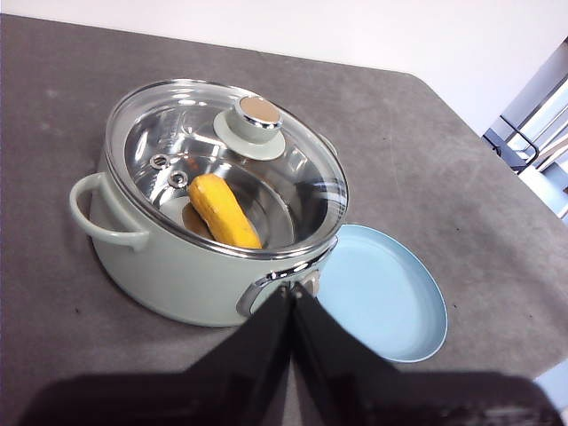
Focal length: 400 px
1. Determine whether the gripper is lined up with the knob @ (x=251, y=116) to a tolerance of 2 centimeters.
No.
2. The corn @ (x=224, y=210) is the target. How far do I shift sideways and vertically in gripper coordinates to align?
2.6 inches left, 2.6 inches down.
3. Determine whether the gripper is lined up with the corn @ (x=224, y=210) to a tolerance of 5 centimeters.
No.
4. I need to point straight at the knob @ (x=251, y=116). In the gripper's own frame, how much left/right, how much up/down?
1.3 inches left, 1.1 inches up.
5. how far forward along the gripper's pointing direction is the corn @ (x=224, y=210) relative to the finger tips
10.4 inches.
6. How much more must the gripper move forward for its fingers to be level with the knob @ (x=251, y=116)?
9.4 inches.
